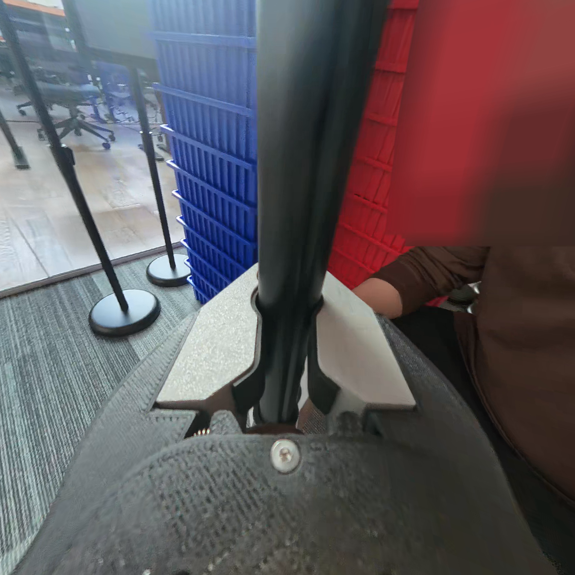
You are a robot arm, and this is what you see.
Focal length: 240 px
Between the spot at pixel (5, 131) and the spot at pixel (63, 345), the one lying at greater depth is the spot at pixel (5, 131).
Going straight from the spot at pixel (207, 195) to the spot at pixel (306, 460) covers 731 mm.
In camera coordinates, the spot at pixel (279, 319) has a depth of 92 mm.
The spot at pixel (207, 195) appears at a camera distance of 678 mm.
Looking through the camera, the spot at pixel (478, 362) is about 392 mm away.
The spot at pixel (393, 408) sits 63 mm from the camera.
Relative to the camera, the spot at pixel (306, 460) sits at a depth of 49 mm.
